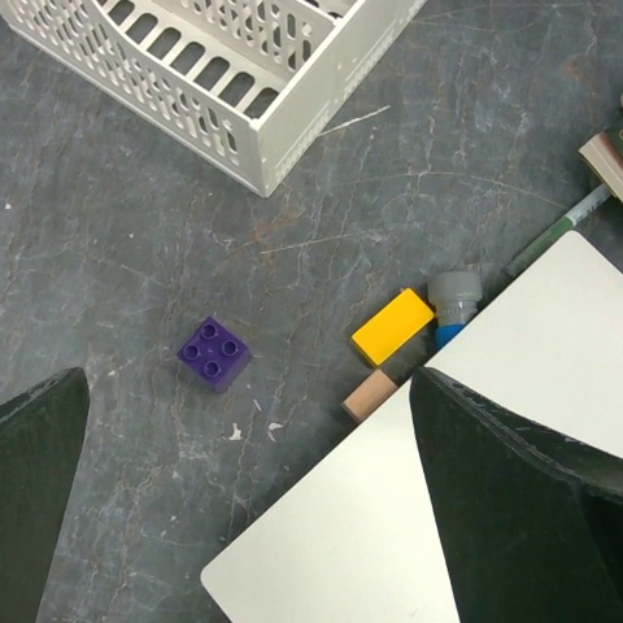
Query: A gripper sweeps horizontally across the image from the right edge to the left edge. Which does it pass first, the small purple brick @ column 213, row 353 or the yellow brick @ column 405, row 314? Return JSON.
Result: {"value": "the yellow brick"}
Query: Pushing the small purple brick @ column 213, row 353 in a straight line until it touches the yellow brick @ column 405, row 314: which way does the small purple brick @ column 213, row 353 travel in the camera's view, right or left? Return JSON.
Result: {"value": "right"}
